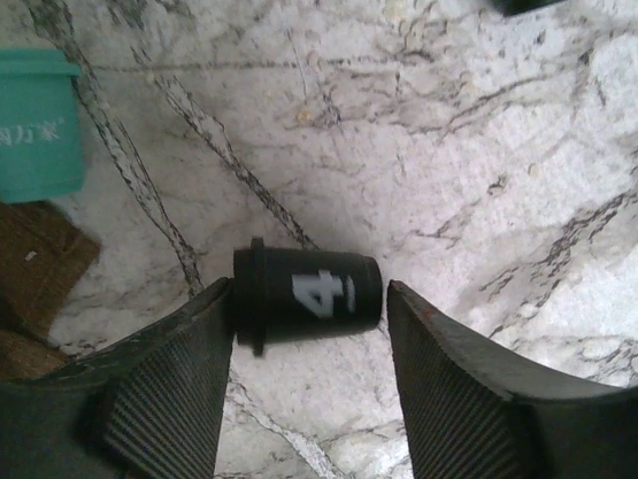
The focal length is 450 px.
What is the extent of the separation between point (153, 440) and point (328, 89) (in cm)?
11.8

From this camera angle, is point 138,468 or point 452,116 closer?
point 138,468

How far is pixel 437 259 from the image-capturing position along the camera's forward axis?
157mm

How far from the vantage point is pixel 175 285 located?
0.514ft

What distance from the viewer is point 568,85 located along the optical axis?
0.496ft

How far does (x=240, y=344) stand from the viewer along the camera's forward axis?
0.135 metres

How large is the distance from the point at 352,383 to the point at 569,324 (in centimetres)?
8.0

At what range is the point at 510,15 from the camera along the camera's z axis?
139mm

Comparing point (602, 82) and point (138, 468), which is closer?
point (138, 468)

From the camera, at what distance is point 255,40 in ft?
0.488

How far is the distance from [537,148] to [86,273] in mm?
162

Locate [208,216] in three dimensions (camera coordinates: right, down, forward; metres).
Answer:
(-0.038, -0.008, 0.154)

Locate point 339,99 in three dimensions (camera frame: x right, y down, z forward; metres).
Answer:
(0.007, -0.047, 0.151)

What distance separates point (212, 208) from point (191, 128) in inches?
1.10

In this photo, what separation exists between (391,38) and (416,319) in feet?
0.313

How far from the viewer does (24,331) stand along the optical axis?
153mm

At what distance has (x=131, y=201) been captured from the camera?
15.3cm

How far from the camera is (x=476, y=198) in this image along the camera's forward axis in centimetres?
15.5

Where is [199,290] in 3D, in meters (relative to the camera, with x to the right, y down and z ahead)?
(-0.042, 0.018, 0.157)

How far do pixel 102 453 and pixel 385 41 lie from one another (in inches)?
5.52
